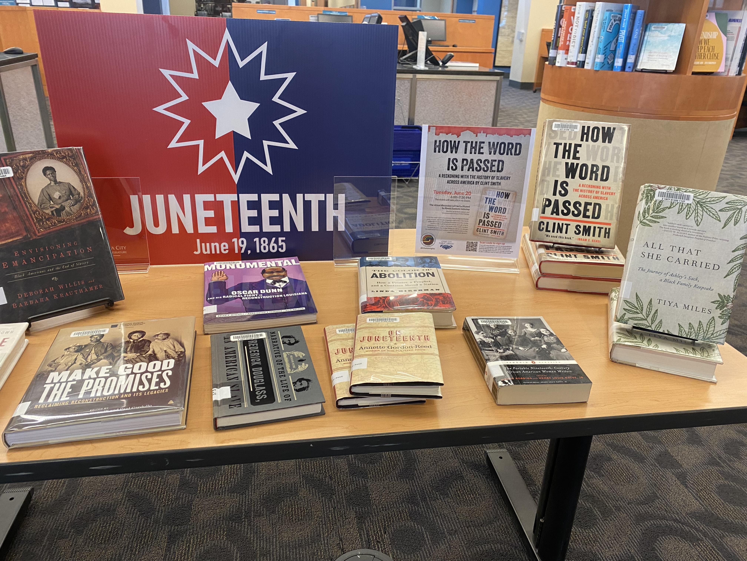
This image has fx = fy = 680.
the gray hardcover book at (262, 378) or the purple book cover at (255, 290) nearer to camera the gray hardcover book
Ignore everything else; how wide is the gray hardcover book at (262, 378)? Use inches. ~6.1in
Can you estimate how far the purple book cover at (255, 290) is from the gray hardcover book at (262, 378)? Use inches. ~10.1in
